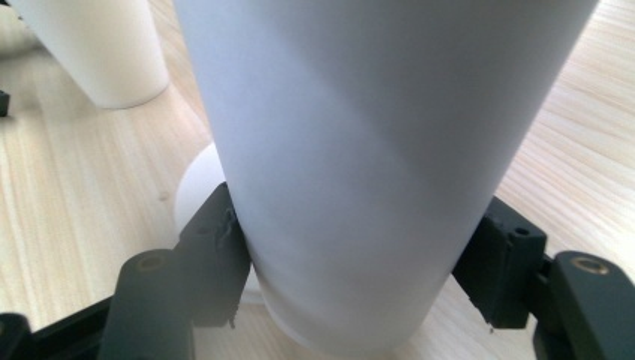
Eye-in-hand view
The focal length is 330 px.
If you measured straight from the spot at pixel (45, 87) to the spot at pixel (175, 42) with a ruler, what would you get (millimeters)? 100 millimeters
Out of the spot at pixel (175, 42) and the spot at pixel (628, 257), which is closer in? the spot at pixel (628, 257)
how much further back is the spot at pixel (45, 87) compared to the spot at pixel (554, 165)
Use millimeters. 58 millimeters
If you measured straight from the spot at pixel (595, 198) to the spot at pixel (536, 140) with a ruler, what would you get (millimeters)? 44 millimeters
